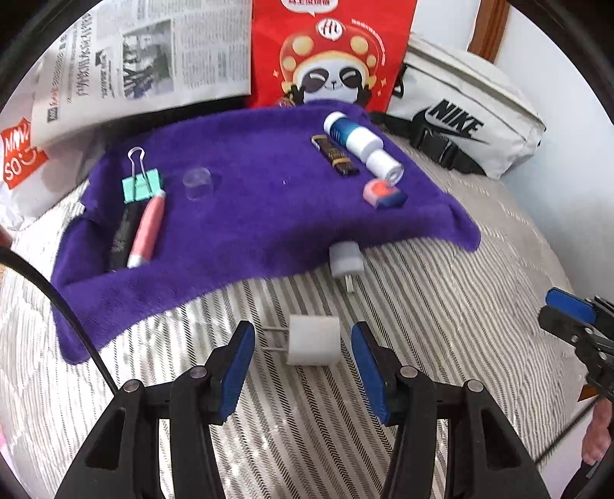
Query: Does the teal binder clip seen at <141, 184> lie farther from the camera than the pink pen seen at <147, 230>?
Result: yes
Query: Checking: how far is the spot at pixel <274, 390> from my camera right now?
Result: about 127 mm
Query: Could you estimate how far the spot at pixel <293, 101> is from the camera?
Result: about 263 mm
Query: Check: the white plug adapter seen at <313, 339> nearer than 200 mm to camera?
Result: yes
Query: Distance between the pink pen seen at <147, 230> and the blue-white bottle seen at <353, 134> please
Result: about 227 mm
Query: Which object, the white USB plug seen at <345, 263> or the white roll seen at <383, 163>, has more distance to the camera?
Result: the white roll
Query: Which has the larger depth value, the pink-blue eraser seen at <383, 194> or the brown stick seen at <335, 155>?
Result: the brown stick
